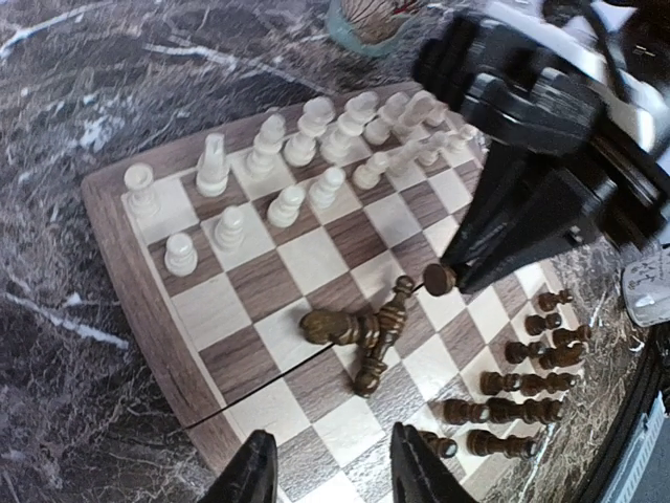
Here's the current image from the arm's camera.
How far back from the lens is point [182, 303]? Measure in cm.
16.4 cm
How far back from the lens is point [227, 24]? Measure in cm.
26.9 cm
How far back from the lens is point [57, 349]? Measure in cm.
15.3 cm
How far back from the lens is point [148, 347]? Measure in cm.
15.1 cm
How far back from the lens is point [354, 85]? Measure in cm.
29.0 cm
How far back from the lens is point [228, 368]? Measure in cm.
16.1 cm
